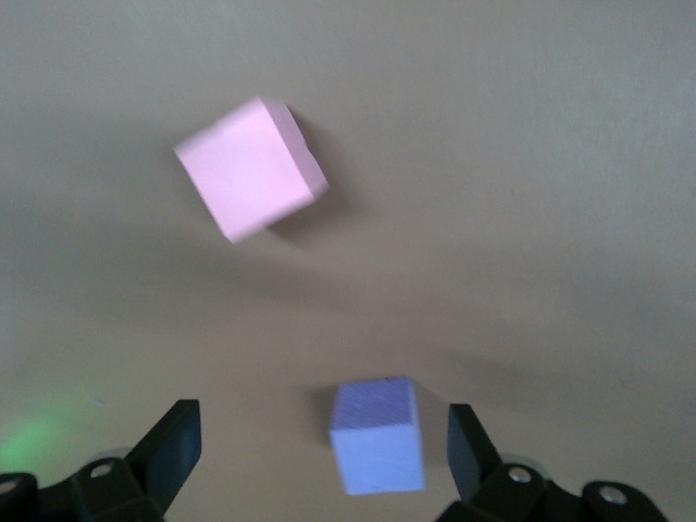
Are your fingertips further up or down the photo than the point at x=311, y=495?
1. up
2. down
1
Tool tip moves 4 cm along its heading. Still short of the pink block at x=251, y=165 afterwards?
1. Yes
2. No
1
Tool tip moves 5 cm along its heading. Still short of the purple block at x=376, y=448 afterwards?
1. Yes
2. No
1
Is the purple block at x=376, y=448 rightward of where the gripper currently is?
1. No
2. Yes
2
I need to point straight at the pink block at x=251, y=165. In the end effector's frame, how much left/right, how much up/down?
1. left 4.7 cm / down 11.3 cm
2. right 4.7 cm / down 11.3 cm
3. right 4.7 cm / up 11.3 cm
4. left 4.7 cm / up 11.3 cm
4
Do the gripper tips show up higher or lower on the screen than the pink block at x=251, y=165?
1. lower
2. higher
1
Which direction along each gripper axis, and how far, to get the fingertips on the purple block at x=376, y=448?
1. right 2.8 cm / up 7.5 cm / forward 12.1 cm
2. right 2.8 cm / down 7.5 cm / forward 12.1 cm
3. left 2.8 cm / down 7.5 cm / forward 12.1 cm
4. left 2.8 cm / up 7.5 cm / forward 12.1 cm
2
